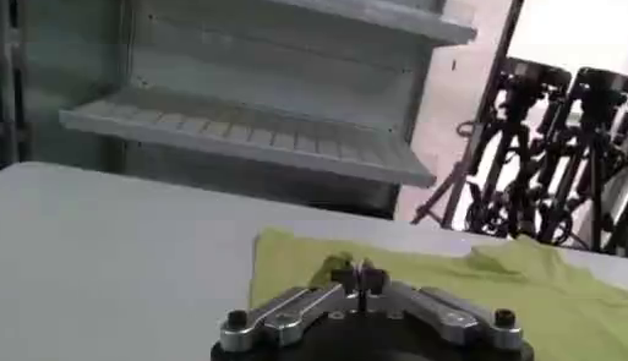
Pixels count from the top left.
### Find the distance between the T-shirt seen at (579, 312) and the camera. Answer in mm. No need to be exact.
440

### what is distance of the surface at (583, 80) to the camera
Answer in mm. No need to be exact.
1086

### The surface at (71, 76) — depth, in mm? No need to be exact.
984

### In this picture, how far from the camera is the surface at (258, 197), in mm? No need to be exact.
1372

### Has the surface at (244, 185) got more than 600 mm of space between it and the camera?
Yes.

### Which of the two, the surface at (262, 175) or the surface at (37, 33), is further from the camera?
surface at (262, 175)

